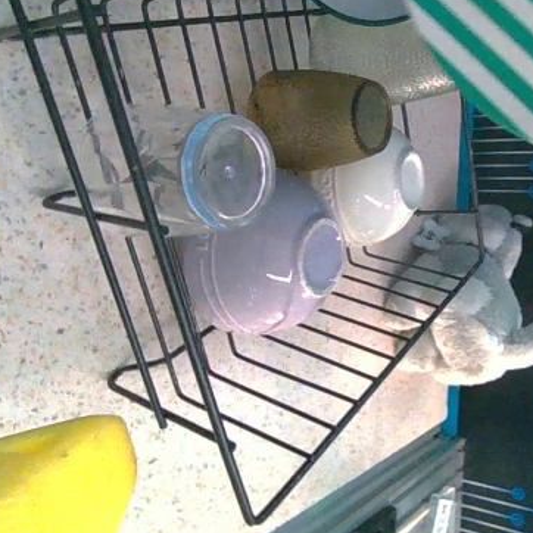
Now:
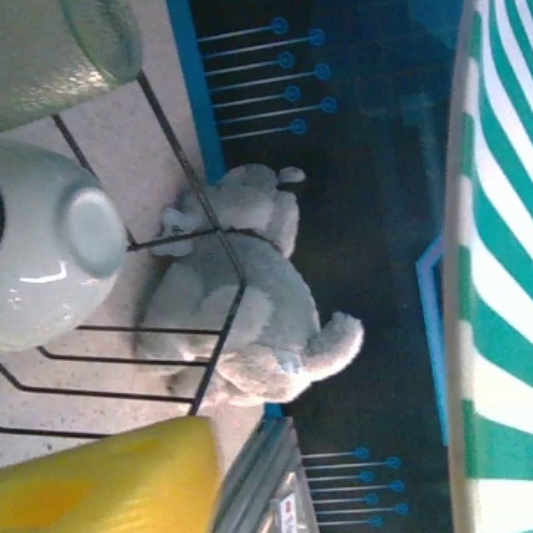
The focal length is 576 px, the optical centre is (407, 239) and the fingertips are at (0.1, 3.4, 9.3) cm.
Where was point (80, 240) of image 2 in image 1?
[403, 182]
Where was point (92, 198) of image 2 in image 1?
[414, 159]
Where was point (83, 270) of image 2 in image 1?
[402, 199]
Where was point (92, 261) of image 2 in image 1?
[406, 197]
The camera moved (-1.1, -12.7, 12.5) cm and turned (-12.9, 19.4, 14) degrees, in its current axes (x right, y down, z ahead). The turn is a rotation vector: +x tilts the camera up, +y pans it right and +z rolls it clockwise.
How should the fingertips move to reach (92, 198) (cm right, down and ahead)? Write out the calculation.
Same point in image 1: (414, 159)
Lens distortion: small
Corrected for the turn = (414, 159) rotated by (12.9, -19.4, -14) degrees = (167, 37)
Disparity in y = 37 − 198 = -161 px
Pixels from centre = 37 − 239 = -202 px
Depth = (focal length × move down − pixels from centre × move ahead) / disparity = (576 × (-12.7) − (-202) × 12.5) / (-161) = (-7315.2 − (-2525)) / (-161) = -4790.2 / (-161) = 29.8 cm
Right of the camera ≈ -16.5 cm
Down from the camera ≈ -2.2 cm
Offset = (right, down, depth) − fingertips = (-16.5, -2.2, 29.8) − (0.1, 3.4, 9.3) = (-16.6, -5.6, 20.5) cm
Between the fingers? no
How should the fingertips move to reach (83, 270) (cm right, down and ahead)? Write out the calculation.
Same point in image 1: (402, 199)
Lens distortion: small
Corrected for the turn = (402, 199) rotated by (12.9, -19.4, -14) degrees = (167, 85)
Disparity in y = 85 − 270 = -185 px
Pixels from centre = 85 − 239 = -154 px
Depth = (focal length × move down − pixels from centre × move ahead) / disparity = (576 × (-12.7) − (-154) × 12.5) / (-185) = (-7315.2 − (-1925)) / (-185) = -5390.2 / (-185) = 29.1 cm
Right of the camera ≈ -16.6 cm
Down from the camera ≈ 1.6 cm
Offset = (right, down, depth) − fingertips = (-16.6, 1.6, 29.1) − (0.1, 3.4, 9.3) = (-16.7, -1.8, 19.8) cm
Between the fingers? no
